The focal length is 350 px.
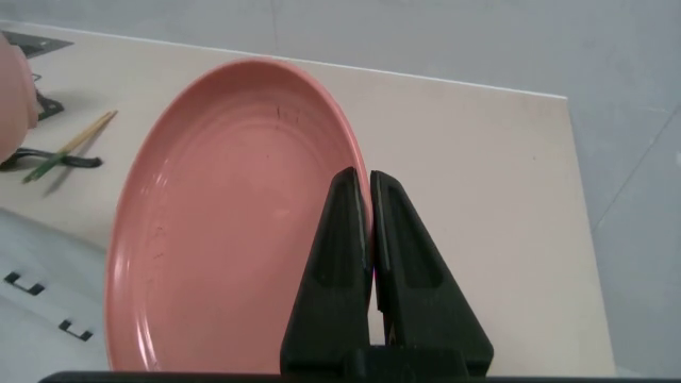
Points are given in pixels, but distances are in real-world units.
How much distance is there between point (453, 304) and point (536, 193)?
47.0 cm

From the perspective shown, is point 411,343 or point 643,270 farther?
point 643,270

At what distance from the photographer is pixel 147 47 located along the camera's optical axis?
89.9cm

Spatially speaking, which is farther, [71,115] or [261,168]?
[71,115]

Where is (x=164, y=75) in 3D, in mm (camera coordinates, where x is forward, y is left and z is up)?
(771, 384, 258)

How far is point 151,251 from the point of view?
189 mm

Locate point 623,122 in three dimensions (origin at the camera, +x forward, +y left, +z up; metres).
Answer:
(0.646, -0.531, 0.128)

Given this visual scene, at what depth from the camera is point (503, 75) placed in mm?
669

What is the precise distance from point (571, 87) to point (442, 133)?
277 millimetres

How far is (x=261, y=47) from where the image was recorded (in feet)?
2.72

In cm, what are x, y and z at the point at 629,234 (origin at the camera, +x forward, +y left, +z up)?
(78.0, -65.4, -9.6)

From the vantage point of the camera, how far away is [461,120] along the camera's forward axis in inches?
24.50

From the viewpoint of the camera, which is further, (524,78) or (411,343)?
(524,78)

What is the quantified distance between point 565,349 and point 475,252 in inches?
4.75

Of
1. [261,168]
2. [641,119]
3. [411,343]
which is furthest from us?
[641,119]

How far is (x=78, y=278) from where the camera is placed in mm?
578

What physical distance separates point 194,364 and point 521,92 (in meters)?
0.72

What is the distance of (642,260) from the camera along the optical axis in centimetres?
80.6

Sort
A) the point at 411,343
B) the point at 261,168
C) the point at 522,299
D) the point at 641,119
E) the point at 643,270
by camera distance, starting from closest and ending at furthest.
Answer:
the point at 411,343, the point at 261,168, the point at 522,299, the point at 641,119, the point at 643,270

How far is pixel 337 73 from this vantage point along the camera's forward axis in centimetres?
76.2

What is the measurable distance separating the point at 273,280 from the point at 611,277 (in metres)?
1.02

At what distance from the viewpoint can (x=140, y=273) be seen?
7.36 inches

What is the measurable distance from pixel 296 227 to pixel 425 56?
25.87 inches
